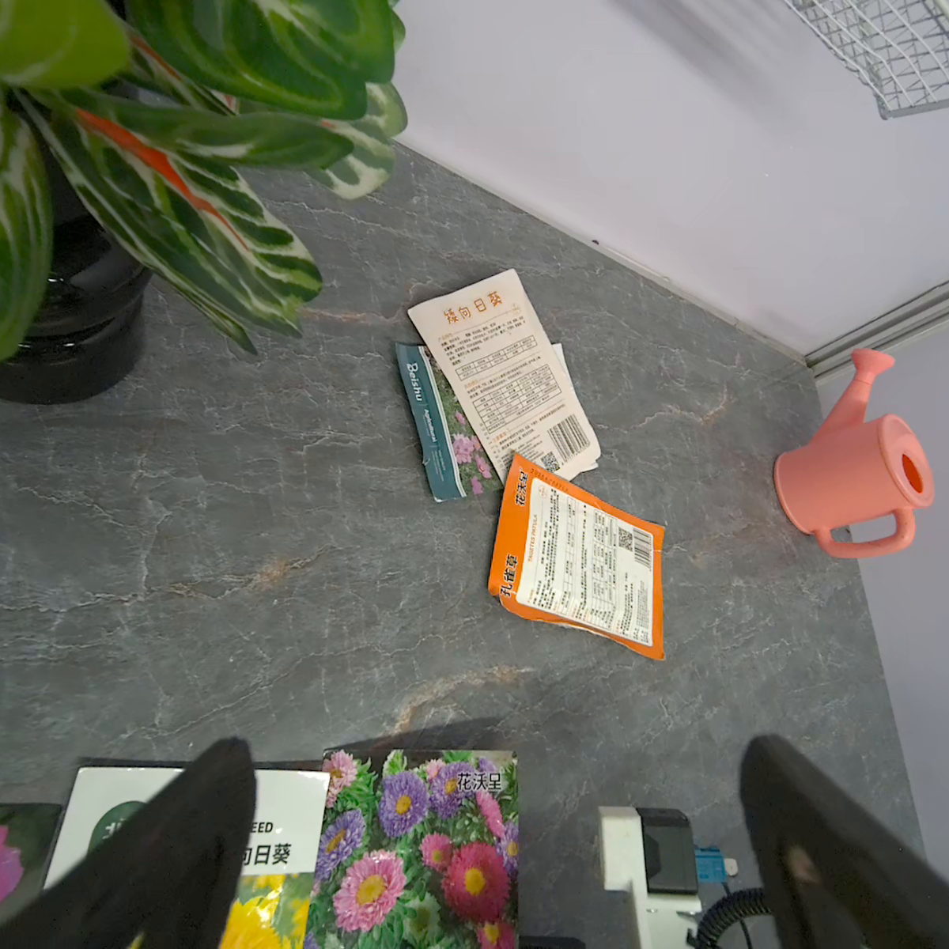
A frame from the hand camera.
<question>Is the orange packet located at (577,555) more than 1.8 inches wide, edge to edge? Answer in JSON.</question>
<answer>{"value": true}</answer>
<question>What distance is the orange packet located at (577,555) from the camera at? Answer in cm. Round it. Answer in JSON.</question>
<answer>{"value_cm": 43}</answer>
